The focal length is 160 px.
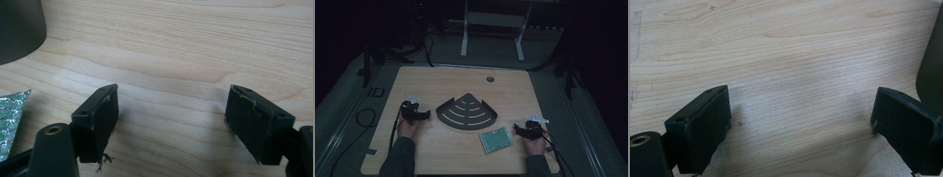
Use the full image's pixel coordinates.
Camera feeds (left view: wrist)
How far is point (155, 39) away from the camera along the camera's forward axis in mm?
138

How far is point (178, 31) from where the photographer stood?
143 millimetres

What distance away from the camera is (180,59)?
0.419ft

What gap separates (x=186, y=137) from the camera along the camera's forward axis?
99mm

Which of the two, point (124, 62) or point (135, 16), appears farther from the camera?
point (135, 16)

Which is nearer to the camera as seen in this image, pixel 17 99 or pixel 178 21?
pixel 17 99

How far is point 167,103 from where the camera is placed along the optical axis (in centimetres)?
11.0

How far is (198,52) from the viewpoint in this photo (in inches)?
5.16

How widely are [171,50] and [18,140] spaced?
0.121 meters

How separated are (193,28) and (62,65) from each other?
0.115 metres

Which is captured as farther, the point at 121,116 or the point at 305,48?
the point at 305,48

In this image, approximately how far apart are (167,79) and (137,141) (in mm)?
48

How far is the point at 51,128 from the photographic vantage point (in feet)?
0.197

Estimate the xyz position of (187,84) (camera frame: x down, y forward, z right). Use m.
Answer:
(-0.003, 0.117, 0.022)

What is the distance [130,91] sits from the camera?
4.50 inches

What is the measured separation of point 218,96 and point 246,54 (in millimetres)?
48

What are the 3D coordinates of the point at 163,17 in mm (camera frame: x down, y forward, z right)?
(-67, 152, 7)
